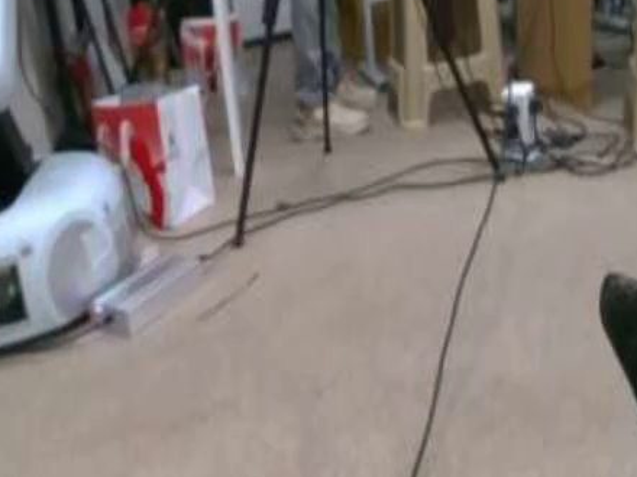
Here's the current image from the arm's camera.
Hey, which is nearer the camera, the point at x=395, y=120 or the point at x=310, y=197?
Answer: It's the point at x=310, y=197.
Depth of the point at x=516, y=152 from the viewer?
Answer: Around 1.98 metres.
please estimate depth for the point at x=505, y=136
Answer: 2.00 metres or so.
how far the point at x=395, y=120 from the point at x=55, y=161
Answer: About 1.19 metres.
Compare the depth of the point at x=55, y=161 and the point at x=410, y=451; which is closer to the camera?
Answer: That would be the point at x=410, y=451.
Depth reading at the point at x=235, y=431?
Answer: 1.11 metres or so.
